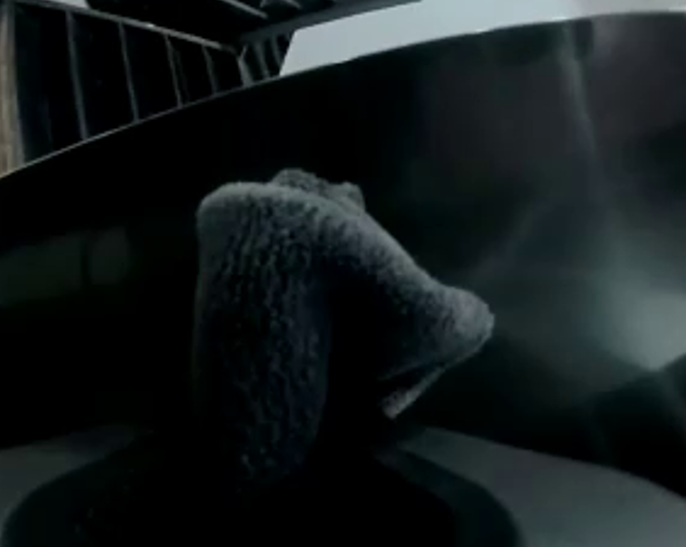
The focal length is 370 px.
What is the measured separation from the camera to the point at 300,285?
8.4cm

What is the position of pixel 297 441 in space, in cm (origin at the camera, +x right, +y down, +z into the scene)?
(-1.0, 4.0, 8.5)

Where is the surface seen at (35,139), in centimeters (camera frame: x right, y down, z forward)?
(-115.5, -49.3, 102.3)

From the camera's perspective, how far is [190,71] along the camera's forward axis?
1754 millimetres

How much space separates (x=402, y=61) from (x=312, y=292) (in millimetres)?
87

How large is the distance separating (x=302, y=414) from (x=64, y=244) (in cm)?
10.3

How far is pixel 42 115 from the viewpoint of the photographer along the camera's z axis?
1067mm

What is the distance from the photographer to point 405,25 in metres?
2.581

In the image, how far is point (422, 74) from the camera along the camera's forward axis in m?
0.116

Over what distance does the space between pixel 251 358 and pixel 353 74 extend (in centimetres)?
9.6

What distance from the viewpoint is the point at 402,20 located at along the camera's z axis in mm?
2571

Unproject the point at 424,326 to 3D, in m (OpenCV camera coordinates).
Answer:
(0.021, 0.014, 0.096)

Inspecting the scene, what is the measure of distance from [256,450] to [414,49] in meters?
0.132

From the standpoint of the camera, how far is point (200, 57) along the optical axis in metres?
1.754

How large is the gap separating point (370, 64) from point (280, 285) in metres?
0.084

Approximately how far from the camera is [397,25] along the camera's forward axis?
2.576 metres

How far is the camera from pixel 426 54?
11.6cm
